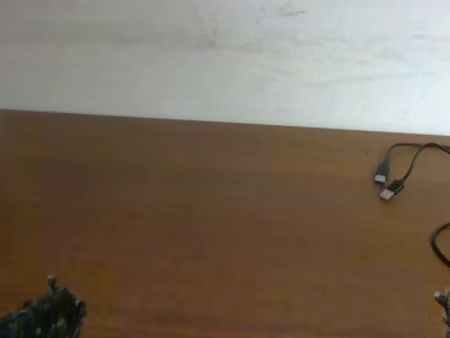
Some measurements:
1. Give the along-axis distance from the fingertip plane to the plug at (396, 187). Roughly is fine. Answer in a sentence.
Projected onto the approach axis, the distance from the fingertips to the plug at (396, 187) comes to 34 centimeters.
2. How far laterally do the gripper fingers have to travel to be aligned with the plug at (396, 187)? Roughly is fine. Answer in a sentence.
The lateral move that lines the hand up with the plug at (396, 187) is 15 centimeters right.
